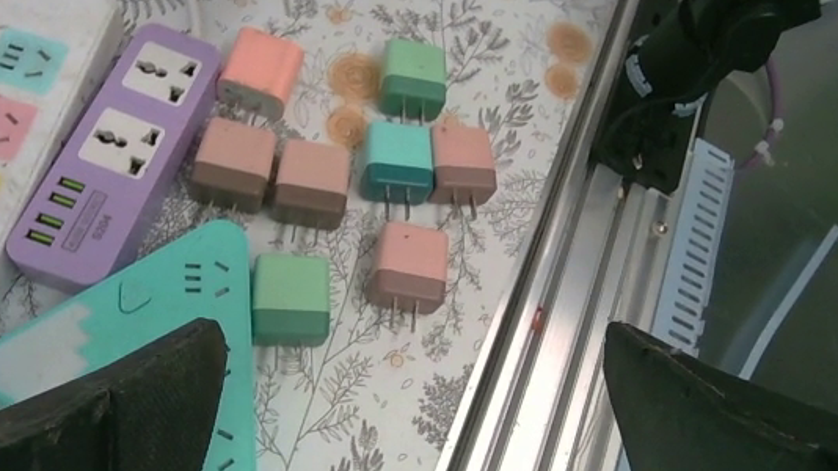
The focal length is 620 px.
Would someone who claims the white power strip at pixel 10,65 lies right of the image centre be mistaken? yes
Which way should the camera pan to push the white power strip at pixel 10,65 further from the centre of the view, right or left? right
